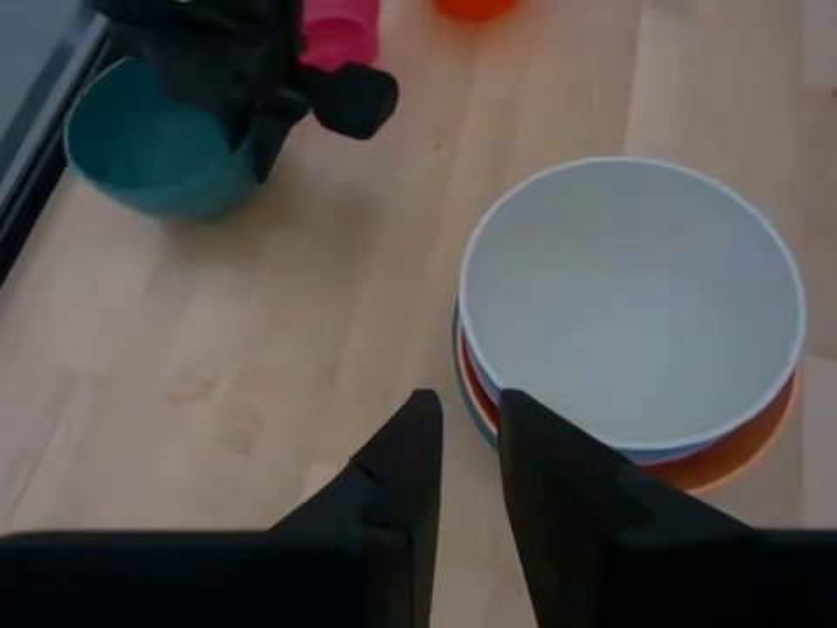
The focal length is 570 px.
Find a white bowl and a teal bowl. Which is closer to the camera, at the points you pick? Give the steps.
White bowl: pixel (633, 299), depth: about 27.4 cm
Teal bowl: pixel (149, 154), depth: about 45.1 cm
Comparison: 27.4 < 45.1
Answer: white bowl
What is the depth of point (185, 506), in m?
0.378
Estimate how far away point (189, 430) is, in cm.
39.8
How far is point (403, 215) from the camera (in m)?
0.443
